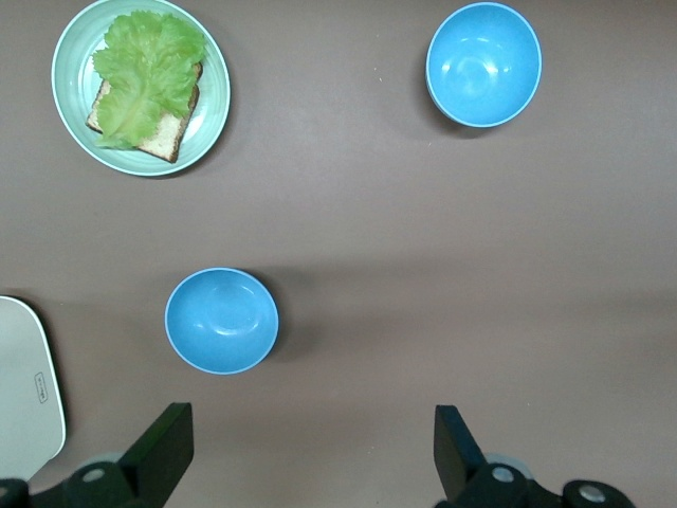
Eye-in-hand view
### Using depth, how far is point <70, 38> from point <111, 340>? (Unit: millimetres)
368

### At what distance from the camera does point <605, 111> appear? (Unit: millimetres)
531

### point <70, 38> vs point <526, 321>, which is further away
point <526, 321>

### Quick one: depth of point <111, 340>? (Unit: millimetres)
541

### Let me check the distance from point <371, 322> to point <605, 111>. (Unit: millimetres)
413

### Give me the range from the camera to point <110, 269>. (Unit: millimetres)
525

